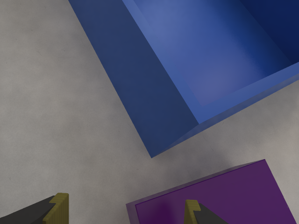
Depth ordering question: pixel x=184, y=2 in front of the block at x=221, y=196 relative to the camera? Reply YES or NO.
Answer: NO
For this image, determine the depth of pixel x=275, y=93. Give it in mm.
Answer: Around 229 millimeters
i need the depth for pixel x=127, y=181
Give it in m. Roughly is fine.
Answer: Around 0.15 meters
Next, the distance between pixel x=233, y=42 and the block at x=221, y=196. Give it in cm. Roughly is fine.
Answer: Around 19 centimeters
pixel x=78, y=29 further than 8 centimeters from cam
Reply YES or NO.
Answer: YES
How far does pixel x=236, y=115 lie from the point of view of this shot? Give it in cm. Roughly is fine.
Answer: Around 20 centimeters
